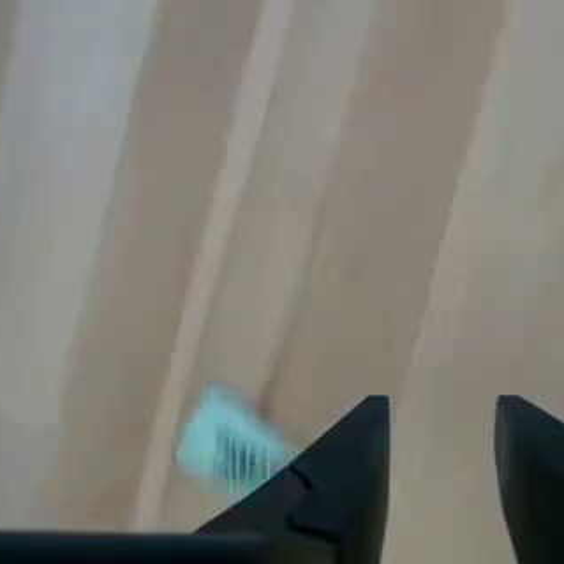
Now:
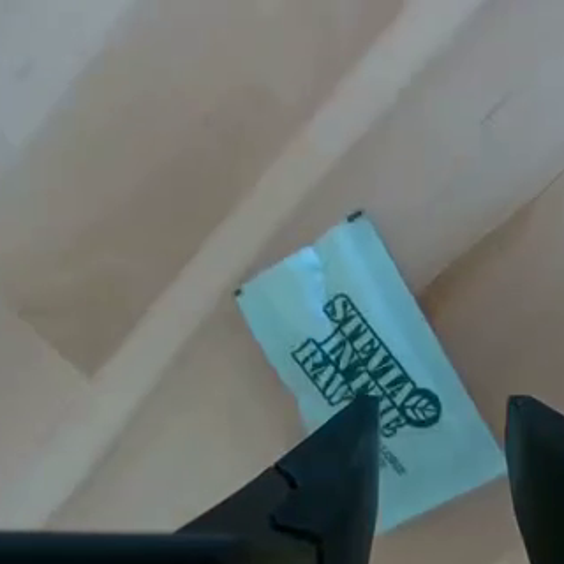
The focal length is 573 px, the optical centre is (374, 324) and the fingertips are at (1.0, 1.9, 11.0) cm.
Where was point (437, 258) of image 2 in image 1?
[261, 377]
